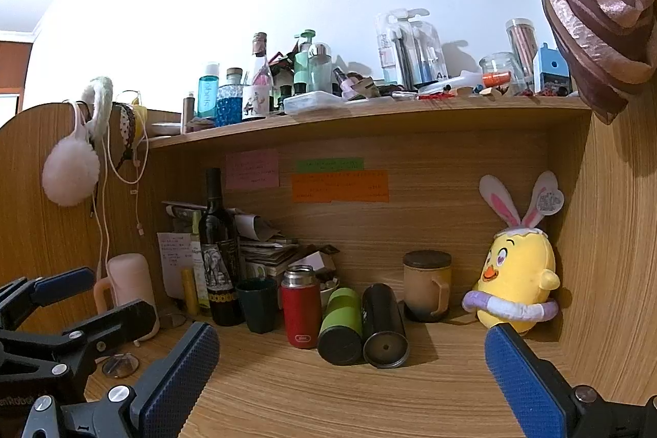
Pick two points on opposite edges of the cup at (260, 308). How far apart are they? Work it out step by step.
True size ≈ 10.4 cm
Edges: (255, 277), (265, 333)
Size in pixels = sqrt((265 - 255)^2 + (333 - 277)^2) = 57 px
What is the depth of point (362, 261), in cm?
66.5
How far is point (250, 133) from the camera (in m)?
0.46
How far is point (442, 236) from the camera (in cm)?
60.7
